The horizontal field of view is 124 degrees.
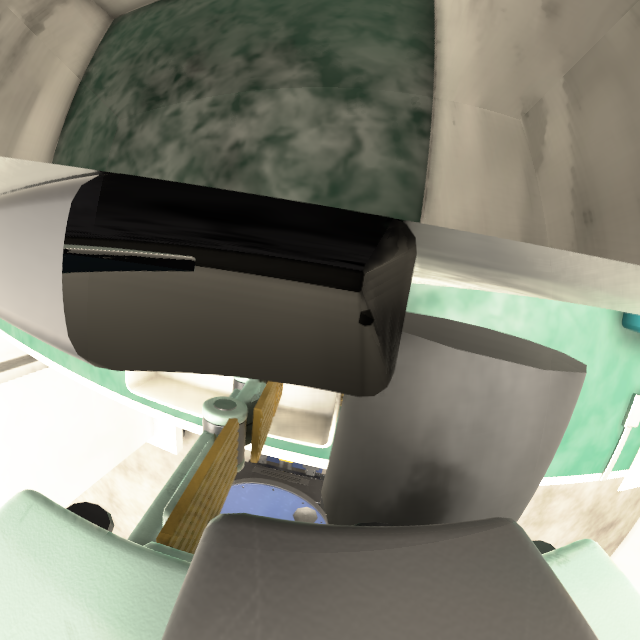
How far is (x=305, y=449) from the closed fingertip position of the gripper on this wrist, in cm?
8.9

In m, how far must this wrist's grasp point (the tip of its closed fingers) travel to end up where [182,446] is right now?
1.28

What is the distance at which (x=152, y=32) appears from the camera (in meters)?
0.21

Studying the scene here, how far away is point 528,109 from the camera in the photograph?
0.186ft

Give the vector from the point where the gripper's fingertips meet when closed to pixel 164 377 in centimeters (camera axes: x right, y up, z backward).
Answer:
(-14.5, -0.6, -5.5)

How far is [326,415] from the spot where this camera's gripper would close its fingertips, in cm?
5.4

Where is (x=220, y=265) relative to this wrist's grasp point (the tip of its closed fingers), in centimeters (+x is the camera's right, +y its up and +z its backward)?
(-5.5, 8.2, 3.3)

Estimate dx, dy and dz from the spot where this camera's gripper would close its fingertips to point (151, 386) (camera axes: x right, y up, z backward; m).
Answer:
(-0.145, -0.010, -0.031)

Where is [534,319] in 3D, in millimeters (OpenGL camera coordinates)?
(187, 0, -211)

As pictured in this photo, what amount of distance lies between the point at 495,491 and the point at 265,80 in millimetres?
313

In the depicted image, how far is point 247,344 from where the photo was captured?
1.06 inches

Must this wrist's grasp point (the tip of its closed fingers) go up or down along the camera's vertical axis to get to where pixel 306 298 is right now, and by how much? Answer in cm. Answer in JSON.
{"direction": "up", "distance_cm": 5.5}

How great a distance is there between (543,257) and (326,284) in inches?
5.71

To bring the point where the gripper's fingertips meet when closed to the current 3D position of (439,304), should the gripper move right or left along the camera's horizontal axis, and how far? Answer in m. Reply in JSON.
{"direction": "right", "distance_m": 0.099}

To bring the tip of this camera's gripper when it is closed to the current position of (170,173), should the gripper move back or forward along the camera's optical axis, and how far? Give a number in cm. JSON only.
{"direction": "forward", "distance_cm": 3.4}

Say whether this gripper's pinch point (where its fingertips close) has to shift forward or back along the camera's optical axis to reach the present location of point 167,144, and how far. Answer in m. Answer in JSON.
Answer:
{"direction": "forward", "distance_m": 0.030}

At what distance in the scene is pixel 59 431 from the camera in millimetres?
588

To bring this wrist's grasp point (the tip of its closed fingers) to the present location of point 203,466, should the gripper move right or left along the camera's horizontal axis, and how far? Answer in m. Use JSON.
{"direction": "left", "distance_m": 0.033}

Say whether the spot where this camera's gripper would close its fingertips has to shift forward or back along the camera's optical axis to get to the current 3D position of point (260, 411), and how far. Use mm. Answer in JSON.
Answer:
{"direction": "back", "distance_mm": 70}

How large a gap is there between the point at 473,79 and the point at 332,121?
13.6 cm
